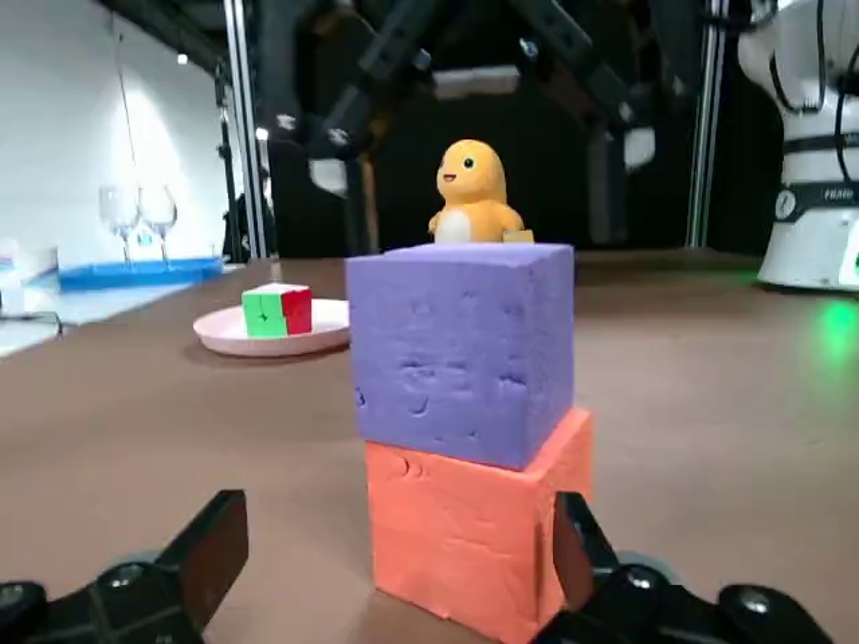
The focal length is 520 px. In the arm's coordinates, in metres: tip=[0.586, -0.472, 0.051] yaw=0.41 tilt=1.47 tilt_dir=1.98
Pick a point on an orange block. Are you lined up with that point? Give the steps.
Orange block: at (478, 529)
Spot straight below the gripper: (413, 639)
Error right in the image ≈ 0.022 m
Error up in the image ≈ 0.003 m
Image right, in the arm's axes = (cos(yaw), sin(yaw)) = (cos(0.41), sin(0.41)) = (0.917, 0.399)
Image up, in the arm's axes = (-sin(yaw), cos(yaw)) = (-0.399, 0.917)
Move = error right · image right + error up · image up = 0.022 · (0.917, 0.399) + 0.003 · (-0.399, 0.917) = (0.019, 0.012) m
Goal = tip + move = (0.586, -0.472) + (0.019, 0.012) = (0.605, -0.460) m
Distance to move = √(0.019² + 0.012²) = 0.022 m
Lined up (within 0.02 m)? 0.022 ≥ 0.02, so no
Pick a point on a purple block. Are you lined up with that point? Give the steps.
Purple block: at (462, 350)
Spot straight below the gripper: (413, 639)
Error right in the image ≈ 0.020 m
Error up in the image ≈ 0.006 m
Image right, in the arm's axes = (cos(yaw), sin(yaw)) = (cos(0.41), sin(0.41)) = (0.917, 0.399)
Image up, in the arm's axes = (-sin(yaw), cos(yaw)) = (-0.399, 0.917)
Move = error right · image right + error up · image up = 0.020 · (0.917, 0.399) + 0.006 · (-0.399, 0.917) = (0.016, 0.013) m
Goal = tip + move = (0.586, -0.472) + (0.016, 0.013) = (0.602, -0.459) m
Distance to move = √(0.016² + 0.013²) = 0.021 m
Lined up (within 0.02 m)? 0.021 ≥ 0.02, so no
